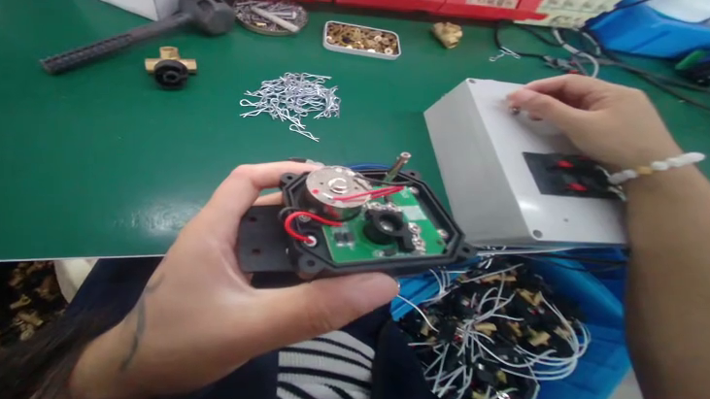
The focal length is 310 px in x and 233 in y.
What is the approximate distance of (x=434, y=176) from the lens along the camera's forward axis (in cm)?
34.9

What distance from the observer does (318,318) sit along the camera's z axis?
0.109m

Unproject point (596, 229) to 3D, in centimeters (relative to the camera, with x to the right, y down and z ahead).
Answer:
(17.1, 2.4, 28.6)

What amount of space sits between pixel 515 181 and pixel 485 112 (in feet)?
0.289

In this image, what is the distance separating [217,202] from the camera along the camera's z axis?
12.2 centimetres

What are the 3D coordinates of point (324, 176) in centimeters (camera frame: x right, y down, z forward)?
(-1.2, -1.2, 11.8)

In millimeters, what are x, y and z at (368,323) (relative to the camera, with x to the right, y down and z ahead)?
(7, 181, 406)

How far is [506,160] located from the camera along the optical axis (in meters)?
0.284

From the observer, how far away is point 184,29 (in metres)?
0.279

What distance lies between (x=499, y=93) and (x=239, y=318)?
0.327 meters

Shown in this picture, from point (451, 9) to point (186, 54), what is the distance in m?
0.389

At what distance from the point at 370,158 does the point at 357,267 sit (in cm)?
23.0

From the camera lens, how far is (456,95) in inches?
12.57

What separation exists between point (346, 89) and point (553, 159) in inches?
8.36

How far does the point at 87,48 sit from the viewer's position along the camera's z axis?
219mm

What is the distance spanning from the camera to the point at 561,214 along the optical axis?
0.920ft

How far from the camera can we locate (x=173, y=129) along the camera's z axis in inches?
10.41
